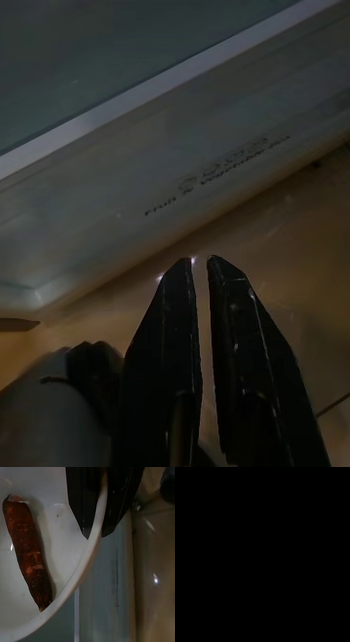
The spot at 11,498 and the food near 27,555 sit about 2.9 in from each other.
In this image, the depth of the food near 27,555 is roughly 4.7 in.
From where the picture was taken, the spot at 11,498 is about 5.9 in away.
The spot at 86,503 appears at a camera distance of 2.7 in.
